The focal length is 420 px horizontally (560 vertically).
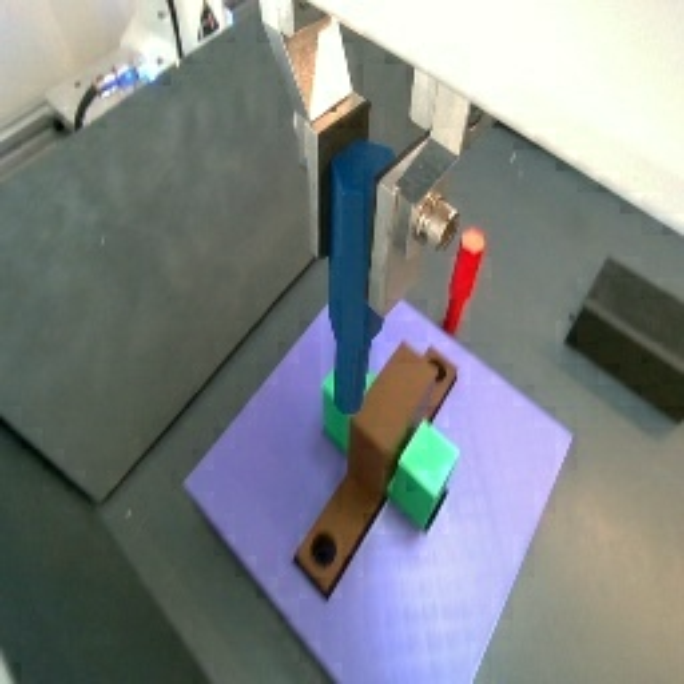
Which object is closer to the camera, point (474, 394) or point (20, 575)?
point (20, 575)

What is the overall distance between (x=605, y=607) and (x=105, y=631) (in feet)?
1.241

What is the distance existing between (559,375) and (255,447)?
1.049ft

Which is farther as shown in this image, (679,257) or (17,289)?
(679,257)

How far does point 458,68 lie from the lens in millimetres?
76

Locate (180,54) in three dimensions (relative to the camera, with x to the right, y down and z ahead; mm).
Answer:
(-192, -273, 519)

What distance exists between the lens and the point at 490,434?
35.0cm

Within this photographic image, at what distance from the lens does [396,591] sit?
0.976 ft

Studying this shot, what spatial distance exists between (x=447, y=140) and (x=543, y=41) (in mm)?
48

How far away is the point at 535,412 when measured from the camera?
1.178ft

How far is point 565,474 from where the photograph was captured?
1.282 feet

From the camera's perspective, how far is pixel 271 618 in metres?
0.339

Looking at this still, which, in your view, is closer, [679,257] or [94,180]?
[94,180]

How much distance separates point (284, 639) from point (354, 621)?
0.076 m

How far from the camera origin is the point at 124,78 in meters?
0.610

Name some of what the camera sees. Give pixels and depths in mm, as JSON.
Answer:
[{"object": "board", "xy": [503, 471], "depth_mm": 336}]

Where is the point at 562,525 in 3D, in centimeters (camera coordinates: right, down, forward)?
(20.4, 12.0, 37.0)

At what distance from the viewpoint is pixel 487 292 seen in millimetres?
491
